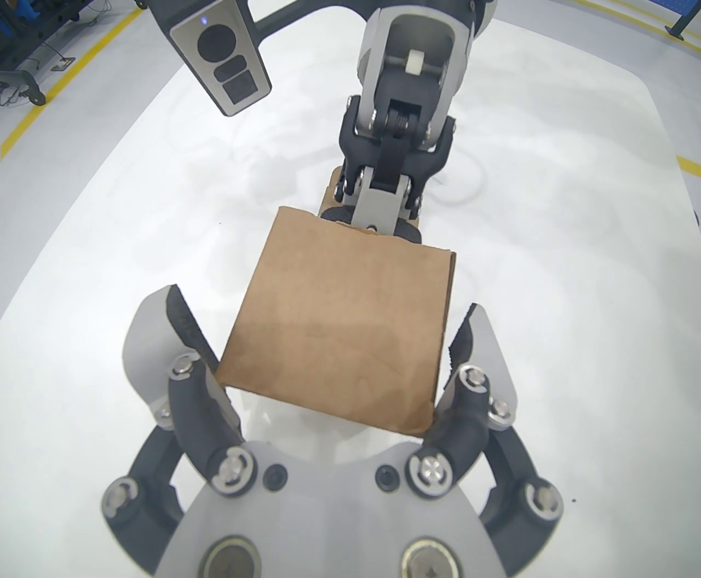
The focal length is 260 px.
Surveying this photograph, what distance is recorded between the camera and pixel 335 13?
0.321 meters

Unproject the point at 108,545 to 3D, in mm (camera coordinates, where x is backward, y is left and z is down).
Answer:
(-132, 130, 146)

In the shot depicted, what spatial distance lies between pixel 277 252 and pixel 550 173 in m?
0.288

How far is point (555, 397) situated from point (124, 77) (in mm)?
1969

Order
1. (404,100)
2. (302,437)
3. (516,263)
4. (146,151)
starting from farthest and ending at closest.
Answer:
(146,151)
(516,263)
(302,437)
(404,100)

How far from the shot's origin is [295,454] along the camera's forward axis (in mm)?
155

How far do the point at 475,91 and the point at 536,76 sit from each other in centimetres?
10.5

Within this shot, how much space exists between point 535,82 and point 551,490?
42.8 centimetres

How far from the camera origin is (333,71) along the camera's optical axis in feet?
0.910

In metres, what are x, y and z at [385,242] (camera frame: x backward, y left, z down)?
(-0.114, -0.022, -0.022)

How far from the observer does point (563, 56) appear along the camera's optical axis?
32.1 centimetres

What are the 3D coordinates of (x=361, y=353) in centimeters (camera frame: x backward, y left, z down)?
(-9.5, -0.9, 2.2)

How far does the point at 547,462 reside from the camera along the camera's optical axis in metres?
0.159

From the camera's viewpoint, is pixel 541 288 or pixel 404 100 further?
pixel 541 288

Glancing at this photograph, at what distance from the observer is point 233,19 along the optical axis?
104 millimetres

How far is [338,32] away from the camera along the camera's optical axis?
306 millimetres

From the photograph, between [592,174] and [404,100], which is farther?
[592,174]

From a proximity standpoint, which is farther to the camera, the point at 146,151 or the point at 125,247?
the point at 146,151

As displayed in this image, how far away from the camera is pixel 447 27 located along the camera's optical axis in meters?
0.090

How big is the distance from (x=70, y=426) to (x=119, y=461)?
0.138ft

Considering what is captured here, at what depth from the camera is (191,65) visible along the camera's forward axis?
0.114 m

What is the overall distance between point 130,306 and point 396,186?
19.4 centimetres

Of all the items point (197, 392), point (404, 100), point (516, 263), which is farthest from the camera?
point (516, 263)
